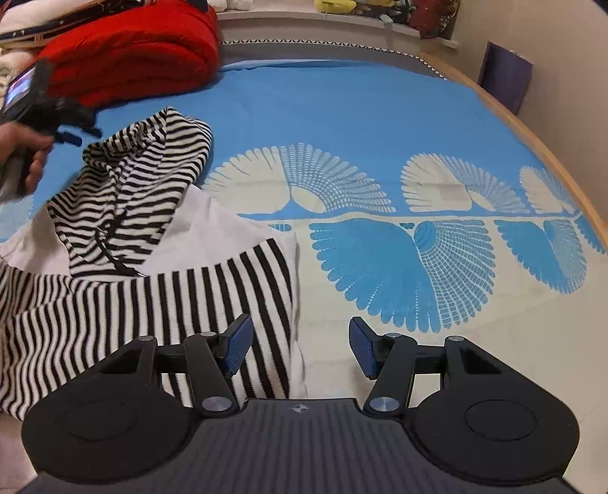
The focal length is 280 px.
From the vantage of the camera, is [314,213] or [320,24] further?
[320,24]

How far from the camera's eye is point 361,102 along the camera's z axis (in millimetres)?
564

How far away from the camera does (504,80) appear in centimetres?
73.6

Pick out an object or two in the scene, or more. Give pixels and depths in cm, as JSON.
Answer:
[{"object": "blue sheet", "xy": [342, 113], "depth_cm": 52.0}]

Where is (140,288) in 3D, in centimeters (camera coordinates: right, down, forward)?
(-16.3, 3.3, 25.3)

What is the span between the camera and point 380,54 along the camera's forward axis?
86.5cm

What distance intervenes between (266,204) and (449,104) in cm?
62.6

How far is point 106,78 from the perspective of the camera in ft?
1.52

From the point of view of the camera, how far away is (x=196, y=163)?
365mm

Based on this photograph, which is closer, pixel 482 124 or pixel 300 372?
pixel 300 372

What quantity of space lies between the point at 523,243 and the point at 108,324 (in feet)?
1.86

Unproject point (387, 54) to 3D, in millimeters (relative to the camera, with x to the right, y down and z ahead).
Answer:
(329, -785, 870)

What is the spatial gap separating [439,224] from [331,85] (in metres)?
0.47

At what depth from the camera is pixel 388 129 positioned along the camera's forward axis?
0.50 meters

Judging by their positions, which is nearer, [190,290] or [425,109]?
[190,290]

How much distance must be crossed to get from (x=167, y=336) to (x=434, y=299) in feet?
0.91

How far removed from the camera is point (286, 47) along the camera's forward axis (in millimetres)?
801

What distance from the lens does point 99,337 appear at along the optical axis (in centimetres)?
22.2
